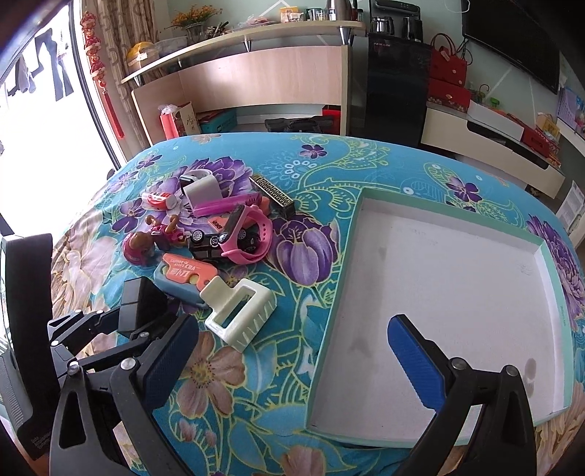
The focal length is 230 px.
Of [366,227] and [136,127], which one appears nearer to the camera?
[366,227]

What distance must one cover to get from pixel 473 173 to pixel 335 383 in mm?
397

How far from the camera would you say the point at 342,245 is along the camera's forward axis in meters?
0.224

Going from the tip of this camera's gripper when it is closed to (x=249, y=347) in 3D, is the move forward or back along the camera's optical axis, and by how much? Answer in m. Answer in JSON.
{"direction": "forward", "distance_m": 0.036}

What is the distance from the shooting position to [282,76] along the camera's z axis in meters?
1.068

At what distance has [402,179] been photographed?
277 millimetres

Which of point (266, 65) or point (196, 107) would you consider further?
point (196, 107)

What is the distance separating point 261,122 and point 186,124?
0.626 metres

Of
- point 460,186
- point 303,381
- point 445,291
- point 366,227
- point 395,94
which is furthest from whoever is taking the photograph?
point 395,94

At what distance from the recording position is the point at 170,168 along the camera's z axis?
0.363 m

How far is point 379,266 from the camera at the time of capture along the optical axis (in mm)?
199

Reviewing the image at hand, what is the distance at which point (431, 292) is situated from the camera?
0.175m

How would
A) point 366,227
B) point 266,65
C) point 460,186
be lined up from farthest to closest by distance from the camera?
point 266,65 → point 460,186 → point 366,227

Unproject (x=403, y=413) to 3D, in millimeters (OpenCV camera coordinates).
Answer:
(82, 119, 117)

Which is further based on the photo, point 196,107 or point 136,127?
point 196,107

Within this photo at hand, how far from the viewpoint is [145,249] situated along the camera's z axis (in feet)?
0.700

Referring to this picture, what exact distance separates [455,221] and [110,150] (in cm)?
182.8

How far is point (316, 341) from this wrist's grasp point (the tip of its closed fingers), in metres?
0.052

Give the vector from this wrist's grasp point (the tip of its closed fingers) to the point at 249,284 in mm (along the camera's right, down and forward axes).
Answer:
(-34, -11, 44)

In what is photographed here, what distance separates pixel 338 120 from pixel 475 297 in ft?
4.505

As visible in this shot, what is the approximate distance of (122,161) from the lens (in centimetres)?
114.9

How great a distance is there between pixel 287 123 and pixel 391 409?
133.9 cm

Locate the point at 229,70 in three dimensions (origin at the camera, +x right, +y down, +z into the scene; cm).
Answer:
(-41.2, -119.0, 107.9)

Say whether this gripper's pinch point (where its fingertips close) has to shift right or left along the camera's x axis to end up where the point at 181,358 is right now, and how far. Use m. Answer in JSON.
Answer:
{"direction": "left", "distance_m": 0.051}

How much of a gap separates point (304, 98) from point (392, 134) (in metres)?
0.589

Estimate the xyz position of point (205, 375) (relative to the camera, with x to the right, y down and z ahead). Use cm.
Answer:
(-6.9, 9.9, 14.9)

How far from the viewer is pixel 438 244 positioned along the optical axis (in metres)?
0.207
